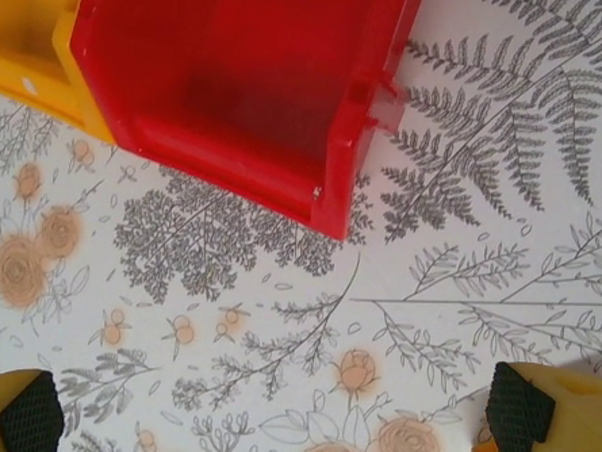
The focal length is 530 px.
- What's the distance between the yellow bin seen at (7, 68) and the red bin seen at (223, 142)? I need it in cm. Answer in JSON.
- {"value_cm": 12.9}
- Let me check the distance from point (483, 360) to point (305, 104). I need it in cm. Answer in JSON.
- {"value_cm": 13.9}
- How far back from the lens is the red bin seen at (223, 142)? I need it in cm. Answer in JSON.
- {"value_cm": 22.0}
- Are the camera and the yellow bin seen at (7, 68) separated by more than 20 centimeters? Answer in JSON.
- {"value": true}
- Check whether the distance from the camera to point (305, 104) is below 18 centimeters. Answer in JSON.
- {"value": false}
